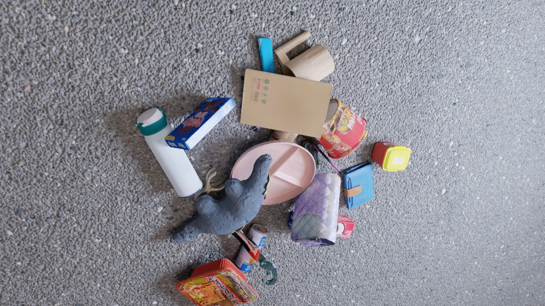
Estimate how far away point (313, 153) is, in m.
1.073
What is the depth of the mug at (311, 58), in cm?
95.8
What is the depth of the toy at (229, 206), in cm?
99.6
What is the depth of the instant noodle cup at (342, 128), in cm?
103.2
